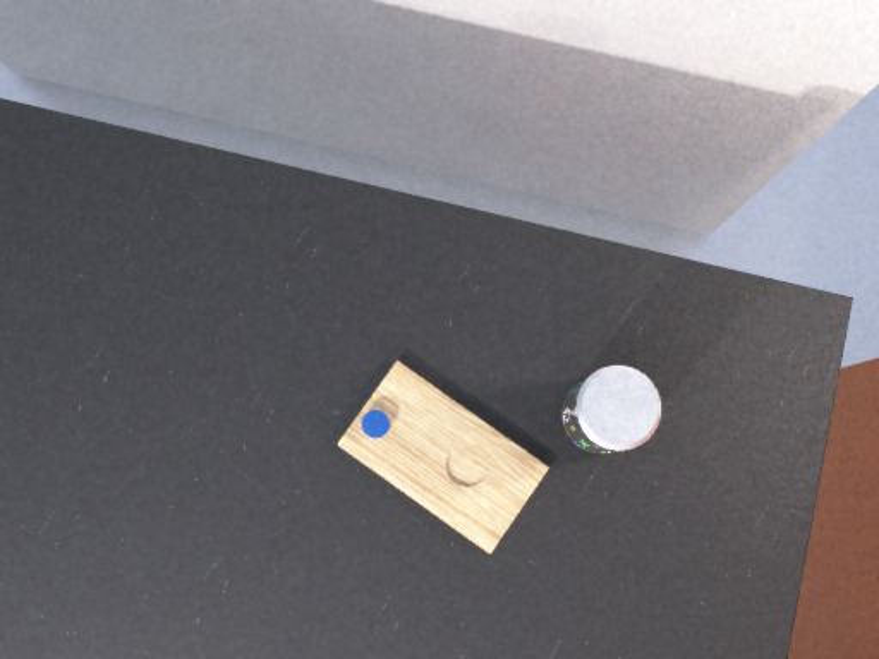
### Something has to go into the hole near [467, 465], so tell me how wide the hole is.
about 4.1 cm

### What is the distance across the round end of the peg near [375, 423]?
about 2.7 cm

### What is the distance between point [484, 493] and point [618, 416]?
about 16.5 cm

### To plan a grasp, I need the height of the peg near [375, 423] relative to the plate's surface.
about 1.1 cm

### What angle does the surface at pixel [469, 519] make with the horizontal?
about 0 degrees

